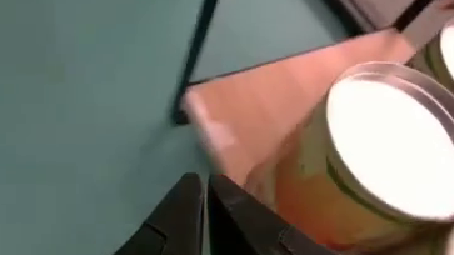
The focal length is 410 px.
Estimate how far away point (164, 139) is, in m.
0.298
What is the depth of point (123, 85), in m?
0.314
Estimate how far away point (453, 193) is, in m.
0.150
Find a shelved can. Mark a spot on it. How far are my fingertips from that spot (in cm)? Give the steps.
Where the fingertips would meet: at (213, 196), depth ≈ 10.9 cm
Shelved can: at (374, 174), depth ≈ 14.7 cm
Ahead = object depth - fingertip depth = 14.7 - 10.9 = 3.8 cm
Right of the fingertips ≈ 6.2 cm
Down from the fingertips ≈ -0.1 cm
Total distance = √(ahead² + right² + down²) = √(3.8² + 6.2² + (-0.1)²) = 7.3 cm
